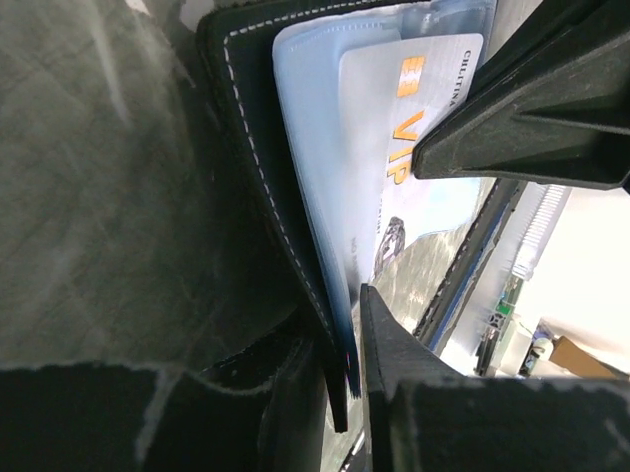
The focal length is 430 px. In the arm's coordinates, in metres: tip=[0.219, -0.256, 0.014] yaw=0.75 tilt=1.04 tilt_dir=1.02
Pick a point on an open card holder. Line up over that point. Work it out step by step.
Open card holder: pixel (252, 170)
Going straight down, the gripper lands at: (328, 285)
Error right in the picture ≈ -0.038 m
Error up in the picture ≈ 0.067 m
Picture right, in the arm's axes = (cos(yaw), sin(yaw)) = (cos(0.75), sin(0.75)) = (0.732, 0.682)
Picture up, in the arm's axes = (-sin(yaw), cos(yaw)) = (-0.682, 0.732)
Move = error right × picture right + error up × picture up = -0.038 × (0.732, 0.682) + 0.067 × (-0.682, 0.732) = (-0.074, 0.023) m
New position = tip + move = (0.219, -0.256) + (-0.074, 0.023) = (0.145, -0.233) m
Length of the move = √((-0.074)² + 0.023²) = 0.077 m
Already lined up (within 0.02 m)? 0.077 ≥ 0.02, so no
